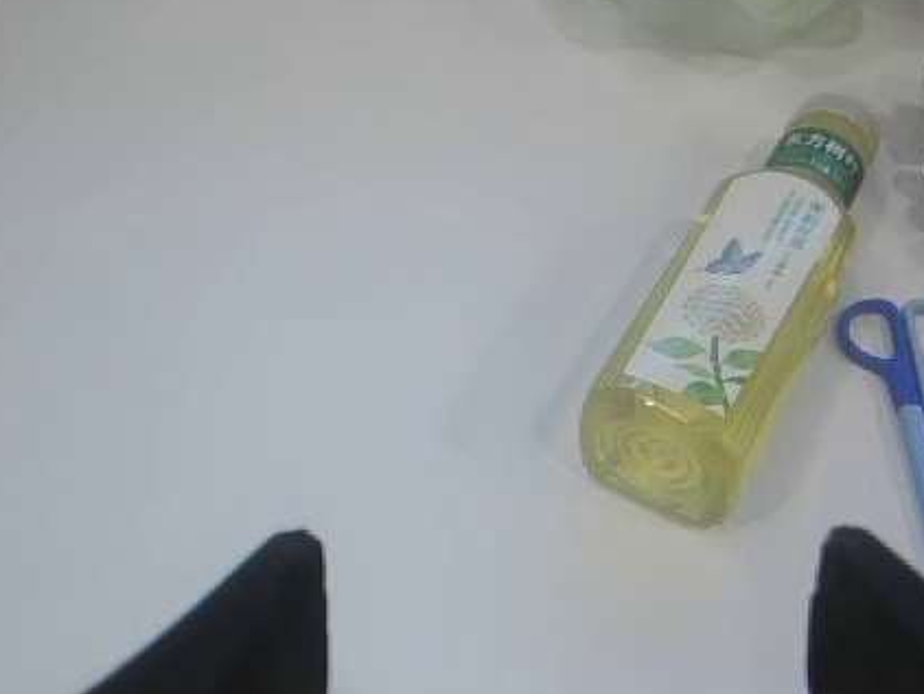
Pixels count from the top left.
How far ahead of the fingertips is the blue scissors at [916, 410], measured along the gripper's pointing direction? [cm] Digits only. 28
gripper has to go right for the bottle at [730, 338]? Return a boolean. true
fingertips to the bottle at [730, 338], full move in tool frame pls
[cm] right 6, down 7 and forward 24
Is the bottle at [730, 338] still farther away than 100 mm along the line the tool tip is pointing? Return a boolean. true
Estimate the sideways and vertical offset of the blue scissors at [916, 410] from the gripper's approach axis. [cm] right 14 and down 11
